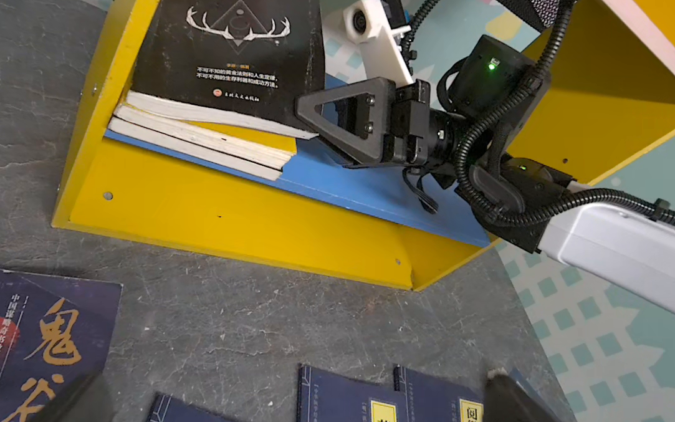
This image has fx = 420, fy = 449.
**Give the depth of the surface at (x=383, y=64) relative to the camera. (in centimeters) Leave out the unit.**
37.2

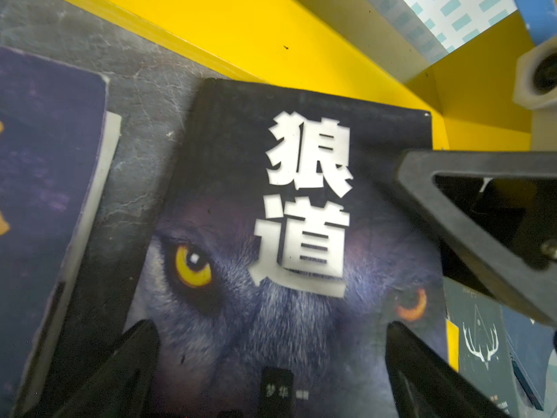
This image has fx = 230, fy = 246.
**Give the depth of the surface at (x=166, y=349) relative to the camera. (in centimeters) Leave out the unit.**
9.4

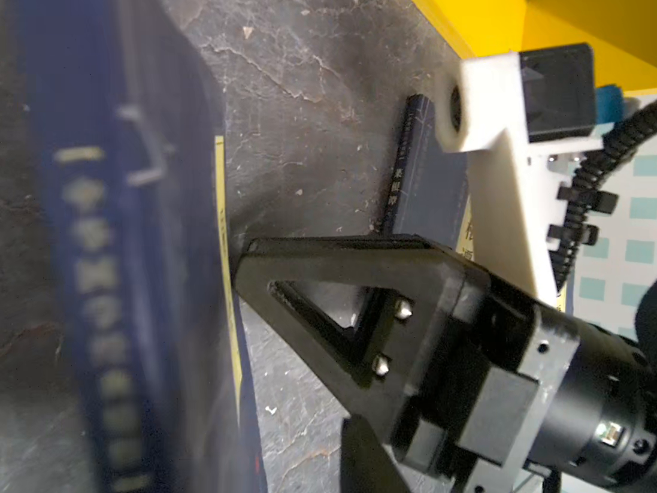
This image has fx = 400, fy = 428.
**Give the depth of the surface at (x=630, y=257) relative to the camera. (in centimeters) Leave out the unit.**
67.1

